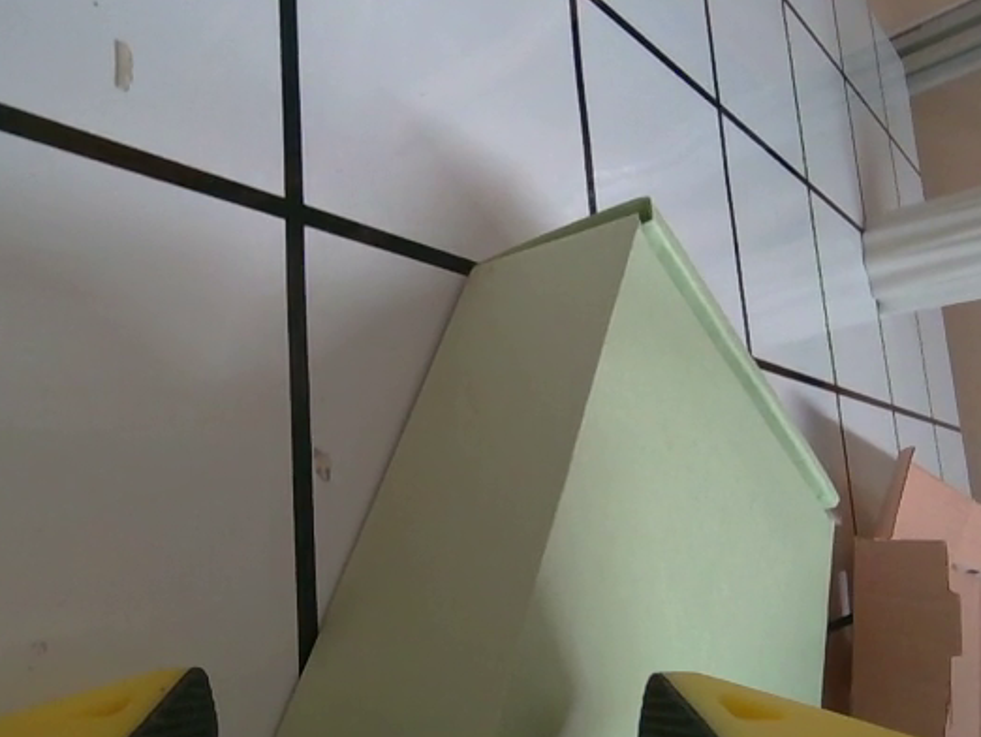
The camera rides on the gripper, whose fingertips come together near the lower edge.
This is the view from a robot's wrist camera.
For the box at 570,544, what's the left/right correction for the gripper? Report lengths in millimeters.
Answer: Right 20 mm.
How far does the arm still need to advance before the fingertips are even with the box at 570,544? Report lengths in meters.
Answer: Approx. 0.019 m.
